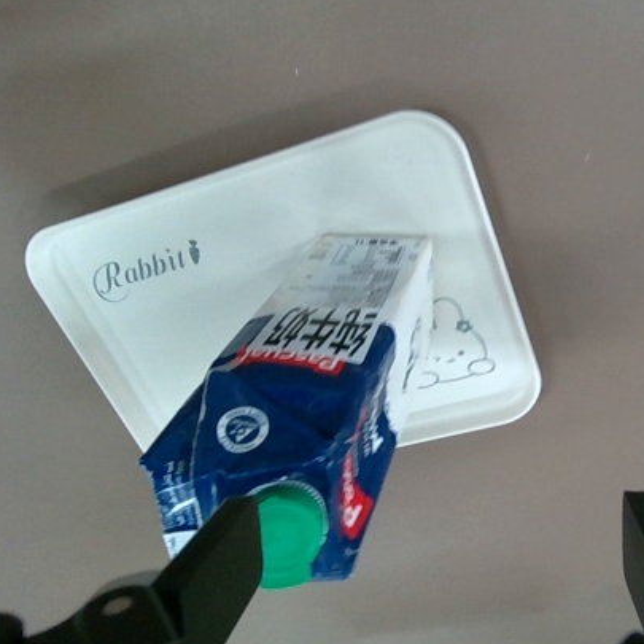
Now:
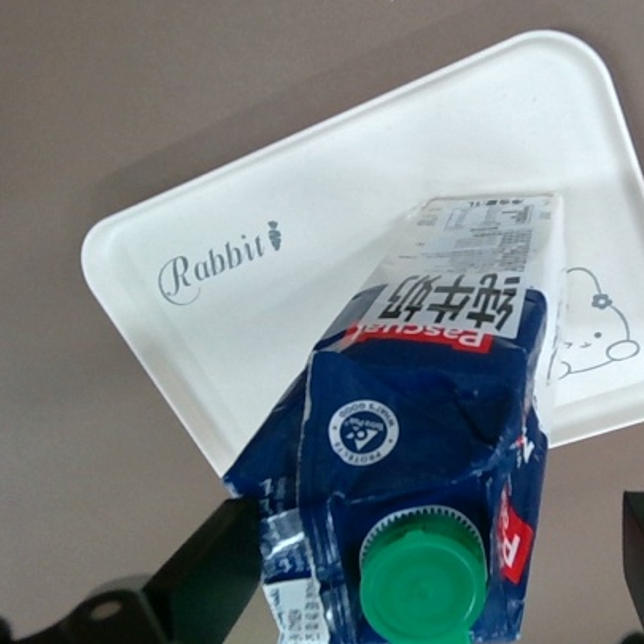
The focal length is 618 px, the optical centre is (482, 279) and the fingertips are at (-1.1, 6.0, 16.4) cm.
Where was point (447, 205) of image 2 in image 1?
[337, 242]
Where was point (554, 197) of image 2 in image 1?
[424, 241]
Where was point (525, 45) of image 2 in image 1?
[401, 120]
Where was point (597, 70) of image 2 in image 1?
[458, 147]
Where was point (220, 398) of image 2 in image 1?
[143, 381]
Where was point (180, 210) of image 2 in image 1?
[114, 225]
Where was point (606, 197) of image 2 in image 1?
[468, 244]
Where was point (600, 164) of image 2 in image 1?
[462, 218]
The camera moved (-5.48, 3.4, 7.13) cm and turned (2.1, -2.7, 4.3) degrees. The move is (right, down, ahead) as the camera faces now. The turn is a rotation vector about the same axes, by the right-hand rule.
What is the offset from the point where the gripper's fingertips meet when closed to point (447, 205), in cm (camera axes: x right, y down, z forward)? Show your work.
In image 1: (337, 242)
Lens distortion: small
With the camera's turn undone = (337, 242) rotated by (-2.1, 2.7, -4.3) degrees = (366, 275)
Shift in x = 366 - 447 = -81 px
Pixels from centre = 366 - 482 = -116 px
Depth = (focal length * move right - pixels from centre * move ahead) / shift = (618 * (-5.48) - (-116) * 7.13) / (-81) = (-3386.64 - (-827.08)) / (-81) = -2559.56 / (-81) = 31.6 cm
Right of the camera = (x - centre x) * depth / focal length = (447 - 482) * 31.6 / 618 = -1.8 cm
Down from the camera = (y - centre y) * depth / focal length = (205 - 279) * 31.6 / 618 = -3.8 cm
From the fingertips = (right, down, depth) - fingertips = (-1.8, -3.8, 31.6) - (-1.1, 6.0, 16.4) = (-0.7, -9.8, 15.2) cm
Between the fingers? no
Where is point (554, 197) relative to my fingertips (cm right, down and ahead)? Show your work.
In image 1: (424, 241)
Lens distortion: small
With the camera's turn undone = (424, 241) rotated by (-2.1, 2.7, -4.3) degrees = (451, 267)
Shift in x = 451 - 554 = -103 px
Pixels from centre = 451 - 482 = -31 px
Depth = (focal length * move right - pixels from centre * move ahead) / shift = (618 * (-5.48) - (-31) * 7.13) / (-103) = (-3386.64 - (-221.03)) / (-103) = -3165.61 / (-103) = 30.7 cm
Right of the camera = (x - centre x) * depth / focal length = (554 - 482) * 30.7 / 618 = 3.6 cm
Down from the camera = (y - centre y) * depth / focal length = (197 - 279) * 30.7 / 618 = -4.1 cm
From the fingertips = (right, down, depth) - fingertips = (3.6, -4.1, 30.7) - (-1.1, 6.0, 16.4) = (4.7, -10.1, 14.3) cm
Between the fingers? no
